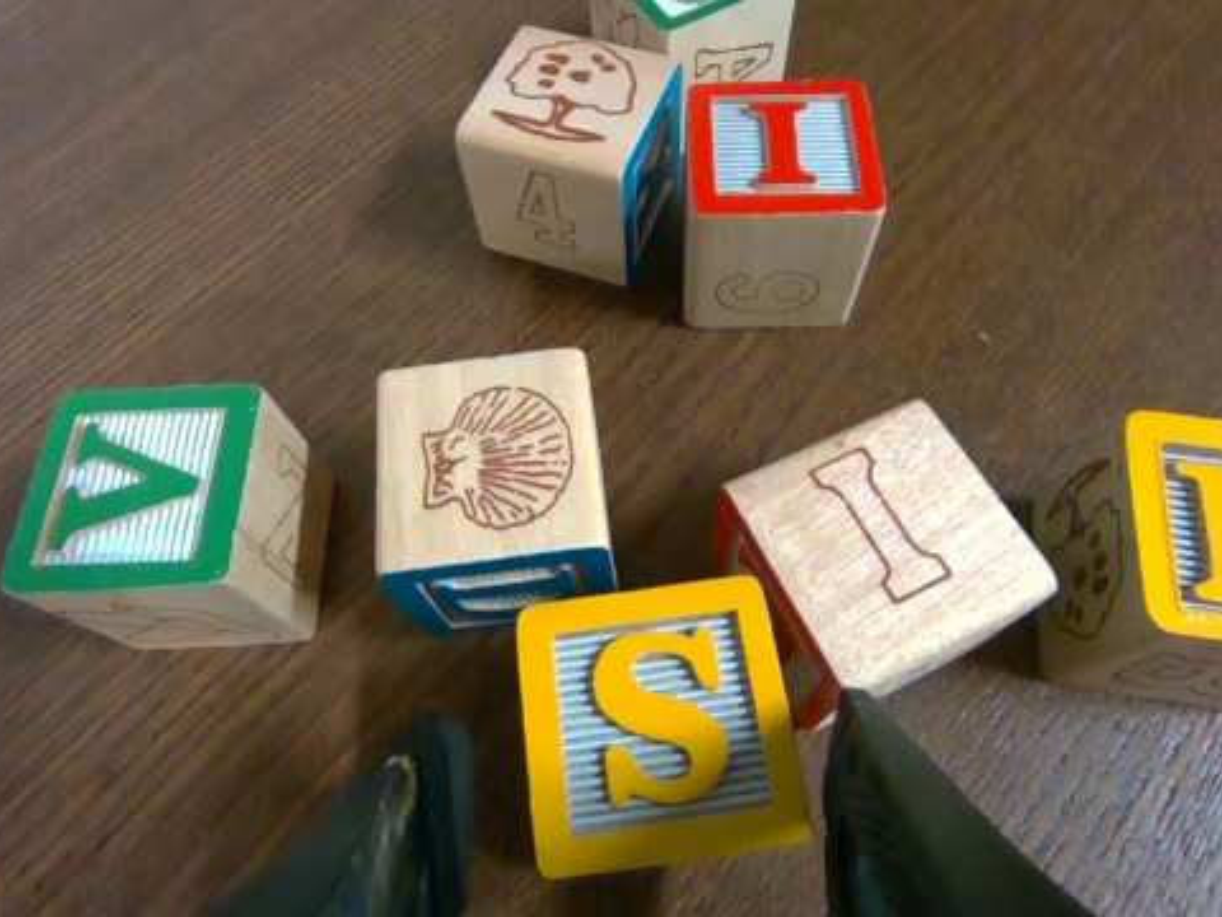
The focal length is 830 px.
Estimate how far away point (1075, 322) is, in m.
0.151
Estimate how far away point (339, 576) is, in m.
0.136
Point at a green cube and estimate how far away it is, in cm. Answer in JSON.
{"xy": [161, 513], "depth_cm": 10.9}
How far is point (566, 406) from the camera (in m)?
0.113
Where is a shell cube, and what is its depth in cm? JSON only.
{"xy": [492, 472], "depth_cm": 10.8}
